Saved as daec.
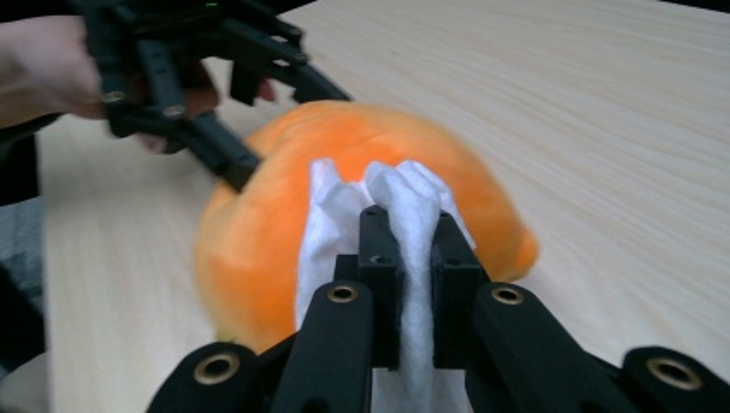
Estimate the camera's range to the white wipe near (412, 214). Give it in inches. 3.6 inches
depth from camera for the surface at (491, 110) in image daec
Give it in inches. 11.8 inches
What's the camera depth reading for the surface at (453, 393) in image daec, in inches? 3.2 inches
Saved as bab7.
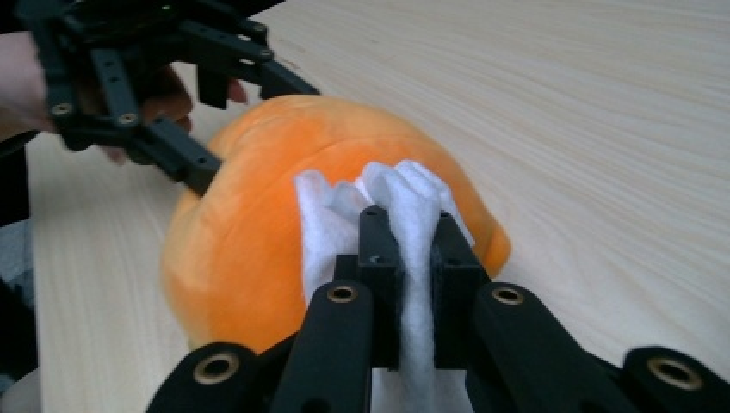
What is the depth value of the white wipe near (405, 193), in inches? 3.7 inches
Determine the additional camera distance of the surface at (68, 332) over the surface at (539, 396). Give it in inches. 6.6 inches
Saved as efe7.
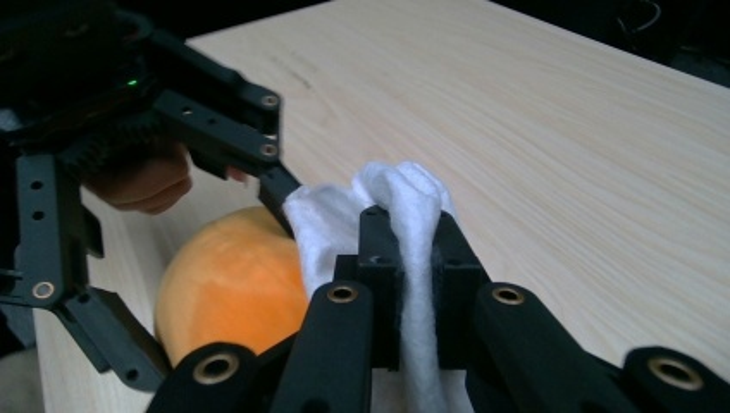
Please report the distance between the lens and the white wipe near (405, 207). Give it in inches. 3.6 inches
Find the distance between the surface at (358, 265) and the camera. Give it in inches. 2.9 inches
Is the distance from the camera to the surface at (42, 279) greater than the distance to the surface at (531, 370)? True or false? True
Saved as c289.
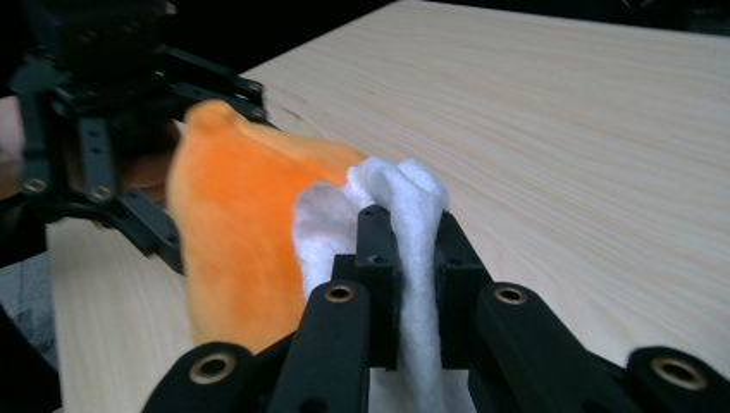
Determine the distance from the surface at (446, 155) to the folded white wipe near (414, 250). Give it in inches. 9.4 inches
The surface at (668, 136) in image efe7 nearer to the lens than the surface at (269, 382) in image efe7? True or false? False
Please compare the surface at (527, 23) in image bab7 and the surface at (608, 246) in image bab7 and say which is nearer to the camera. The surface at (608, 246) in image bab7
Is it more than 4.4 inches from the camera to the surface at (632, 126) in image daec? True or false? True
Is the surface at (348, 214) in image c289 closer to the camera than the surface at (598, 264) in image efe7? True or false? True
